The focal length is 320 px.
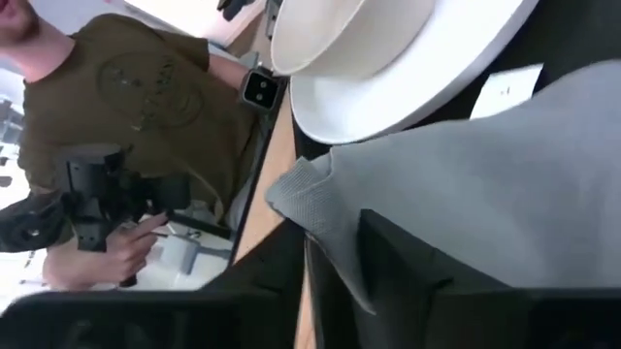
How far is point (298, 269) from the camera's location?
7.5cm

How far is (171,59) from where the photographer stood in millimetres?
781

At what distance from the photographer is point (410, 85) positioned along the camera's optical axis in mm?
224

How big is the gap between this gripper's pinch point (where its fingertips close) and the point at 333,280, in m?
0.143

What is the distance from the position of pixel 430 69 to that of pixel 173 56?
0.749 metres

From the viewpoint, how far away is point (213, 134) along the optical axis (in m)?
0.837

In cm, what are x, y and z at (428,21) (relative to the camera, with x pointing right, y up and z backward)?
(8.8, 11.4, -23.3)

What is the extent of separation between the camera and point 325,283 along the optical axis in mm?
236

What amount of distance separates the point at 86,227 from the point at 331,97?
1.068 feet

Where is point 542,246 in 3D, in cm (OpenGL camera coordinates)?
(9.4, -2.9, -12.7)

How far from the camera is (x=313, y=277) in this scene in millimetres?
242

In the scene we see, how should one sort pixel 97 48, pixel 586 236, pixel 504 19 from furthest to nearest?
pixel 97 48 > pixel 504 19 > pixel 586 236

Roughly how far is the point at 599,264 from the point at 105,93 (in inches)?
33.47

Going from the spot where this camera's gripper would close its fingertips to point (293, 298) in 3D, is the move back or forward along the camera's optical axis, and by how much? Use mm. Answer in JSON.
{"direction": "back", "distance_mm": 38}

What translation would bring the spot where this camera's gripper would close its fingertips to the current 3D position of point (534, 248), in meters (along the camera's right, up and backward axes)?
(0.081, -0.012, -0.018)

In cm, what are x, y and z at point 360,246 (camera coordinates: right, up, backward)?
(1.7, -2.4, -10.5)

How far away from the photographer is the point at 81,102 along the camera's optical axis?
2.251 feet

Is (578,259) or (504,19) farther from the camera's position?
(504,19)

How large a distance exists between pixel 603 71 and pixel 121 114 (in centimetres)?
81.8

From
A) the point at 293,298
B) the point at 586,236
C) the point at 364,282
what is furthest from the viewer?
the point at 586,236

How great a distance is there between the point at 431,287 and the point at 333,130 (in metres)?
0.216

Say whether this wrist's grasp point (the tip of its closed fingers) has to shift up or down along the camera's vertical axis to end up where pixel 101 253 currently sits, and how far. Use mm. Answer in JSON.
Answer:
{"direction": "down", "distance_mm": 82}

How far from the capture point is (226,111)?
858mm

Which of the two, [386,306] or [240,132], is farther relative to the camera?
[240,132]

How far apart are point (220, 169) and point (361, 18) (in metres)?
0.708

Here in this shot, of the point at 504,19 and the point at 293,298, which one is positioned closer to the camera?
the point at 293,298

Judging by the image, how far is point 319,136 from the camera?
269 millimetres
